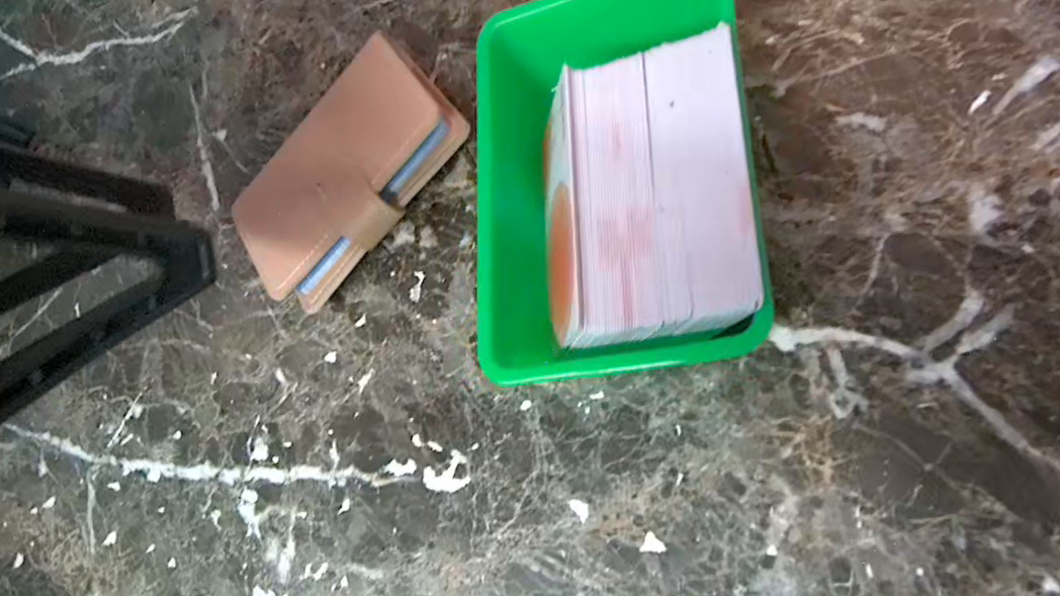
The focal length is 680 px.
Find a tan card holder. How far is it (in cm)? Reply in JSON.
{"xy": [384, 128], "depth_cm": 28.9}
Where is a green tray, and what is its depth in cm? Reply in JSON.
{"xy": [661, 1], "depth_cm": 24.1}
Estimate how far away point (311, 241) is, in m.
0.288
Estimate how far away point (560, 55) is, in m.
0.264
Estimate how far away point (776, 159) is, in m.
0.245
